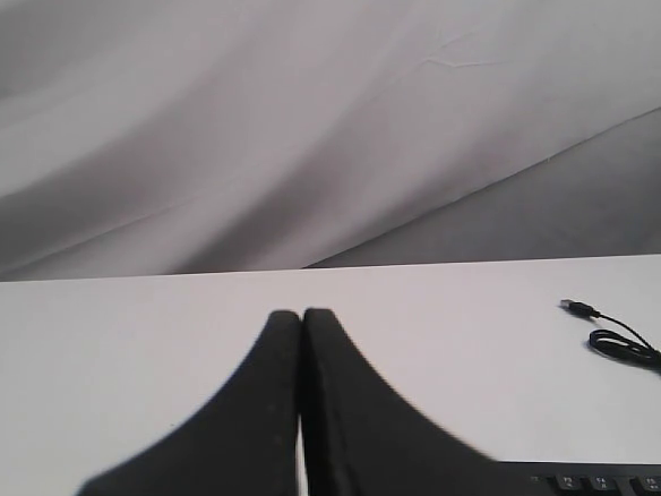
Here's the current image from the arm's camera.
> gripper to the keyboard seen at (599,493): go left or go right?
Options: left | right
right
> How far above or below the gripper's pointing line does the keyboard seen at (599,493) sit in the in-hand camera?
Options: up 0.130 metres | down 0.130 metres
down 0.130 metres
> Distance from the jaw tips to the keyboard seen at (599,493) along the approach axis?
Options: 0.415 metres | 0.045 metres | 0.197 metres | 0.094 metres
0.094 metres
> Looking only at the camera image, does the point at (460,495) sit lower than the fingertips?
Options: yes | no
yes
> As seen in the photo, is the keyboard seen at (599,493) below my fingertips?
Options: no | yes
yes
